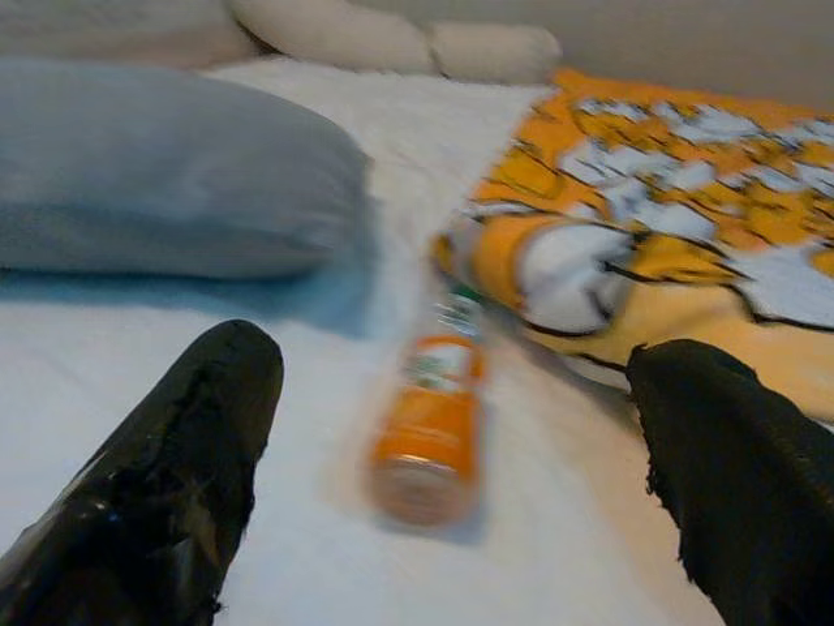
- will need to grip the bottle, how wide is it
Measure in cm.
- 5.1 cm
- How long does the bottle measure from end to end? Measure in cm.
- 10.6 cm
